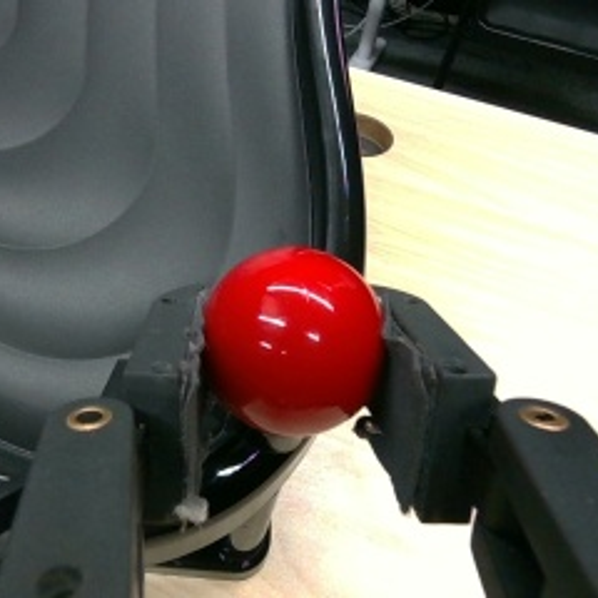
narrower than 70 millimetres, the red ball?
yes
